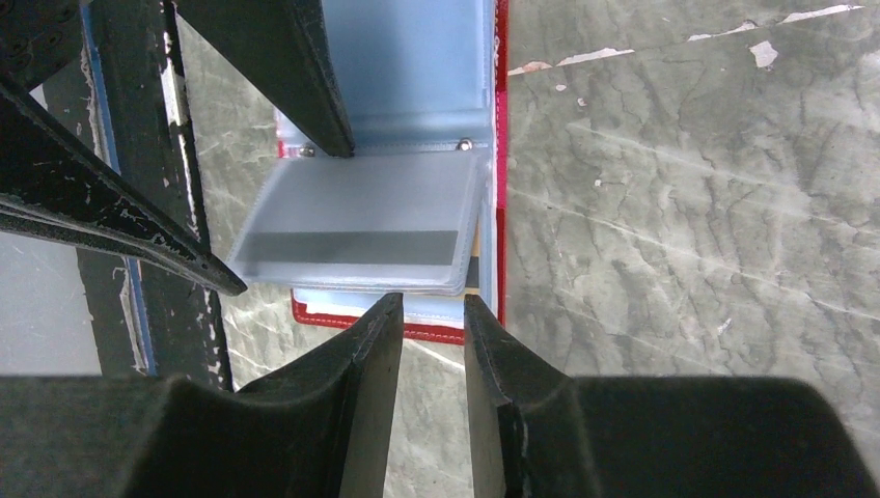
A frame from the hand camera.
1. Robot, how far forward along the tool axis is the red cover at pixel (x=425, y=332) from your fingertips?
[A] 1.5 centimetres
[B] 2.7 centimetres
A
